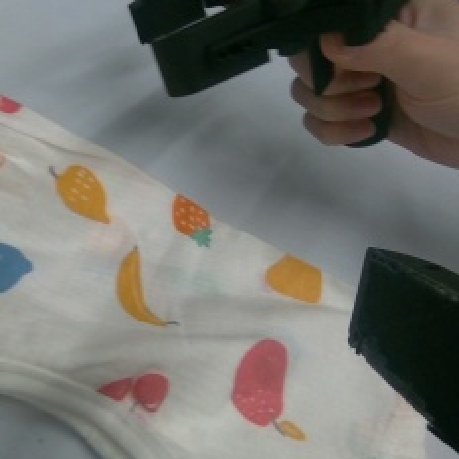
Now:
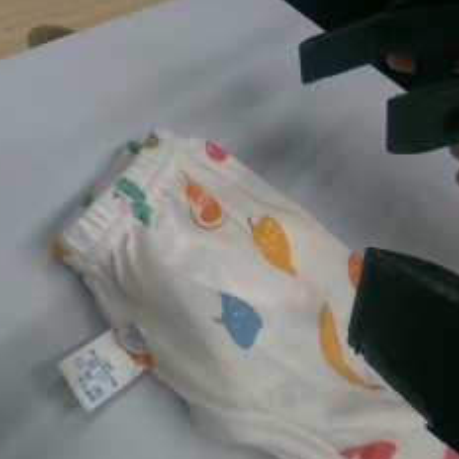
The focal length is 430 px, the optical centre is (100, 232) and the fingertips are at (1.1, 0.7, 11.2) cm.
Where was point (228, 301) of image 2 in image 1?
out of view
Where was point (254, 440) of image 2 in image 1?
out of view
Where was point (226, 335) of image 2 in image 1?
out of view
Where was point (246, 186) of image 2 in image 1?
[45, 137]
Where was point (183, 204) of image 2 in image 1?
out of view
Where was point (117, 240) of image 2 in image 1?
out of view
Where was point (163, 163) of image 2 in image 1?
out of view
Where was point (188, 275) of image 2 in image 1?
out of view
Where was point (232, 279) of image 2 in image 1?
[9, 228]
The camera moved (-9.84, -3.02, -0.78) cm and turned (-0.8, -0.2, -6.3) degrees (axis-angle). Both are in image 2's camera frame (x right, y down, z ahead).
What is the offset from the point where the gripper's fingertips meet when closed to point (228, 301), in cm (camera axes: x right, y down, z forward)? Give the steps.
Match in image 1: out of view, so can't triangulate
Estimated depth ≈ 17.5 cm
Right of the camera = (x - centre x) · depth / focal length = (228 - 100) · 17.5 / 430 = 5.2 cm
Down from the camera = (y - centre y) · depth / focal length = (301 - 232) · 17.5 / 430 = 2.8 cm
From the fingertips = (right, down, depth) - fingertips = (5.2, 2.8, 17.5) - (1.1, 0.7, 11.2) = (4.1, 2.1, 6.3) cm
Would the fingertips close on that exact spot? no
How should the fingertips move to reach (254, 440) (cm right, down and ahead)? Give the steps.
Match in image 1: out of view, so can't triangulate
Estimated depth ≈ 15.8 cm
Right of the camera = (x - centre x) · depth / focal length = (254 - 100) · 15.8 / 430 = 5.7 cm
Down from the camera = (y - centre y) · depth / focal length = (440 - 232) · 15.8 / 430 = 7.6 cm
From the fingertips = (right, down, depth) - fingertips = (5.7, 7.6, 15.8) - (1.1, 0.7, 11.2) = (4.6, 6.9, 4.6) cm
Would the fingertips close on that exact spot? no
